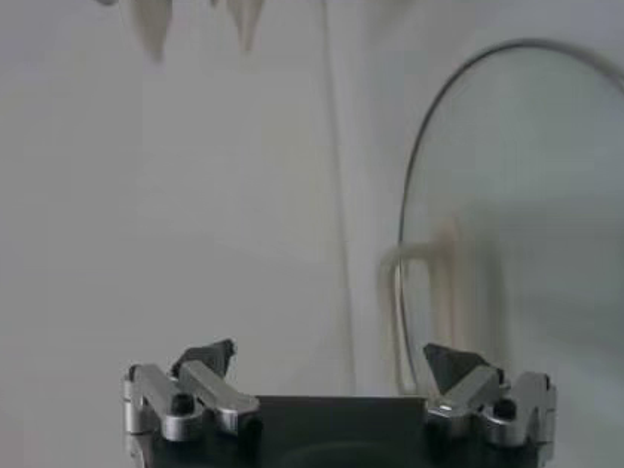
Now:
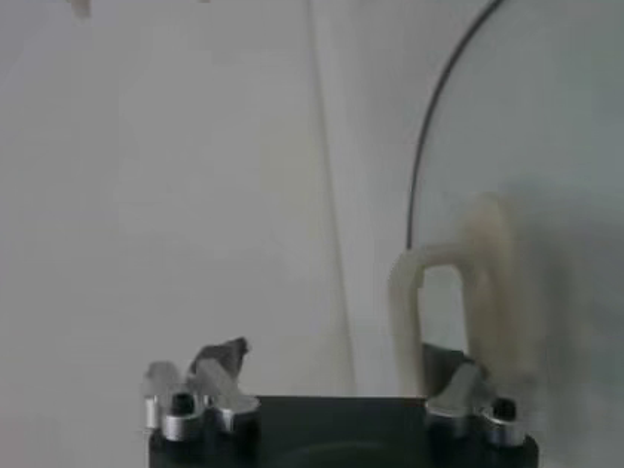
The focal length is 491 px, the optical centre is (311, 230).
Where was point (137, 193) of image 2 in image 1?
[168, 196]
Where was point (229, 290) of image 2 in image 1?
[246, 283]
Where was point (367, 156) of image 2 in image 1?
[370, 171]
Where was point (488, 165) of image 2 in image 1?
[460, 186]
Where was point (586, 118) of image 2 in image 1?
[522, 157]
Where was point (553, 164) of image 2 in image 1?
[502, 189]
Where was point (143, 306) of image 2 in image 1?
[170, 295]
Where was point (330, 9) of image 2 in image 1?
[342, 43]
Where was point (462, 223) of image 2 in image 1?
[441, 230]
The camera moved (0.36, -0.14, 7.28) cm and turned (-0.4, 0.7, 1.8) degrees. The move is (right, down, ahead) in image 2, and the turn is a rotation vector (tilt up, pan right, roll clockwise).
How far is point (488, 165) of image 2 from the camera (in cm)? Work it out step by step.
In image 1: (460, 186)
Lens distortion: small
Corrected for the turn = (460, 186) rotated by (0.4, -0.7, -1.8) degrees = (452, 178)
Parallax in x = 452 - 488 = -36 px
Pixels from centre = 452 - 311 = 141 px
Depth = (focal length * move right - pixels from centre * move ahead) / parallax = (491 * 0.36 - 141 * 7.28) / (-36) = (176.76 - 1026.48) / (-36) = -849.72 / (-36) = 23.6 cm
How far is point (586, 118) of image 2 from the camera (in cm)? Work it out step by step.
In image 1: (522, 157)
Lens distortion: small
Corrected for the turn = (522, 157) rotated by (0.4, -0.7, -1.8) degrees = (513, 147)
Parallax in x = 513 - 586 = -73 px
Pixels from centre = 513 - 311 = 202 px
Depth = (focal length * move right - pixels from centre * move ahead) / parallax = (491 * 0.36 - 202 * 7.28) / (-73) = (176.76 - 1470.56) / (-73) = -1293.8 / (-73) = 17.7 cm
